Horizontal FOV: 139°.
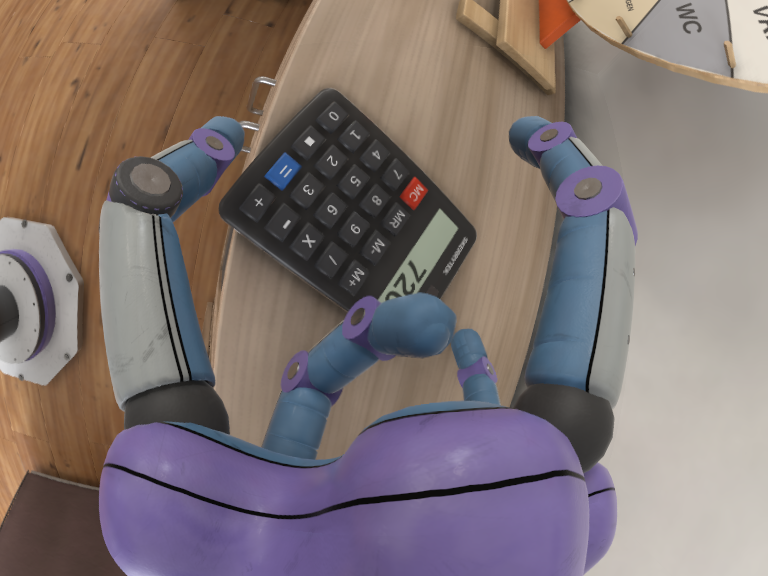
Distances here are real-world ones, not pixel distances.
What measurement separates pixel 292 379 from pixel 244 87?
102.0 centimetres

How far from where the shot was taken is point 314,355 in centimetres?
12.8

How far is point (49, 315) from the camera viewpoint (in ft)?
1.74

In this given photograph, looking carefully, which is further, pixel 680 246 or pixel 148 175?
pixel 680 246

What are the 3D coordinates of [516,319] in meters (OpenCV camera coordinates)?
(0.128, 0.031, 0.287)

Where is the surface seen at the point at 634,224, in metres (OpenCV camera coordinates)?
(0.072, -0.018, 0.070)

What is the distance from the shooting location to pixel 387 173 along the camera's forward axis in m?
0.18

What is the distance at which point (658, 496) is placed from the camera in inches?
6.16

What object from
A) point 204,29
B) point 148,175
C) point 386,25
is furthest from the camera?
point 204,29

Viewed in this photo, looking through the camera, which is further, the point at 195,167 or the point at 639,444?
the point at 639,444

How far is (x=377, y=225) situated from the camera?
0.18 metres

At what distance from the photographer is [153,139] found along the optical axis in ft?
2.25

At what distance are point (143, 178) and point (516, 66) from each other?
0.33 metres

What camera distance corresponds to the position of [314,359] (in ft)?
0.42

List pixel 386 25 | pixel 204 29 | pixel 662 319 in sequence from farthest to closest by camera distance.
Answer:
pixel 204 29 > pixel 662 319 > pixel 386 25

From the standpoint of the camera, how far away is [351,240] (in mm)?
173

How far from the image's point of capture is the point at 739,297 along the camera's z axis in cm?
13.6

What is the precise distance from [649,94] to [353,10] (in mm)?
308

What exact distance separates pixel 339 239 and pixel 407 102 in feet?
0.37

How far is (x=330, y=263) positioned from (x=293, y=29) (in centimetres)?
112.7

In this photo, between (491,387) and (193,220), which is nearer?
(491,387)

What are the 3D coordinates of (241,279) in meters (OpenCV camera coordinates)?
(-0.079, -0.005, 0.164)

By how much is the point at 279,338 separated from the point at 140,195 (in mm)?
131
